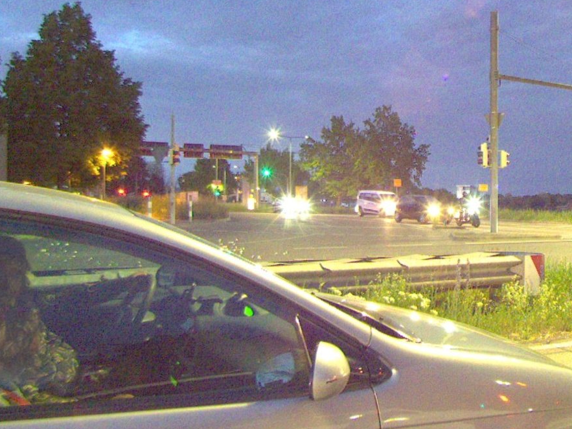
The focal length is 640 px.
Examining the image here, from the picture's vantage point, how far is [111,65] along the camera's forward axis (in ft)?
146

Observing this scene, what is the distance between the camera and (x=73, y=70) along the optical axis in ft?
136

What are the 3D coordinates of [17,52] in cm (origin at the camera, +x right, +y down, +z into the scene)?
(-1640, -979, 4263)

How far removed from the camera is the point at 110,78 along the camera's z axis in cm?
4171

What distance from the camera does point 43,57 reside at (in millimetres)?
42276

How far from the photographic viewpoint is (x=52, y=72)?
4145cm

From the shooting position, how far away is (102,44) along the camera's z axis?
140 ft

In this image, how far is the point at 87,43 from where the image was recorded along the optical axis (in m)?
45.1

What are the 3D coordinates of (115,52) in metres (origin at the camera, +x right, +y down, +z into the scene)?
(-11.05, -10.41, 44.52)

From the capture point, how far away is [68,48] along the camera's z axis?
42029mm

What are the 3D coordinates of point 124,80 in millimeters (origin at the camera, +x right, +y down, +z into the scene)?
(-10868, -8954, 46025)

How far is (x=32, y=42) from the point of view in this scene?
4386cm
